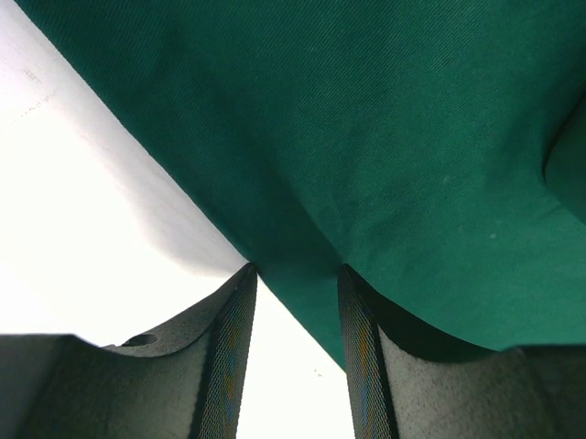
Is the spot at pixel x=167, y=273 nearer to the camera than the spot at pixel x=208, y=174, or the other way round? spot at pixel x=208, y=174
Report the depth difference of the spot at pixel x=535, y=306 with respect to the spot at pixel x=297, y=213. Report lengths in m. 0.059
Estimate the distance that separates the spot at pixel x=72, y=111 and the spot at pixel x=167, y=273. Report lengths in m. 0.069
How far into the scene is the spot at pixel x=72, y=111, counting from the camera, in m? 0.098
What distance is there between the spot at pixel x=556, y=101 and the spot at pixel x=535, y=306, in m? 0.122
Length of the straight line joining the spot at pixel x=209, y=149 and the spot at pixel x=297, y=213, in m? 0.039
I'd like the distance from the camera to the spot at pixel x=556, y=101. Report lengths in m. 0.112
